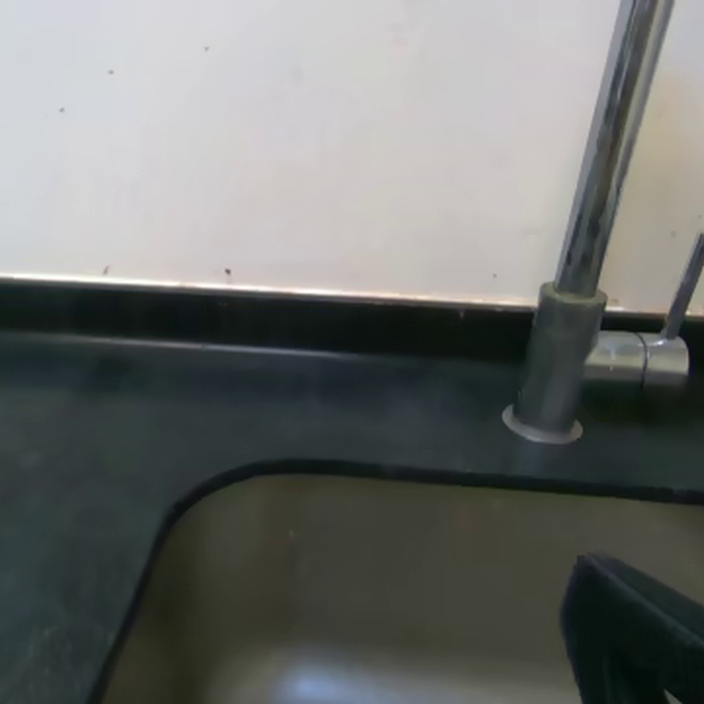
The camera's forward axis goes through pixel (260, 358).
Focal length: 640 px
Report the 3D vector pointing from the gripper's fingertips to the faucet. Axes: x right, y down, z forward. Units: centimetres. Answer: (18.1, -3.2, 27.0)
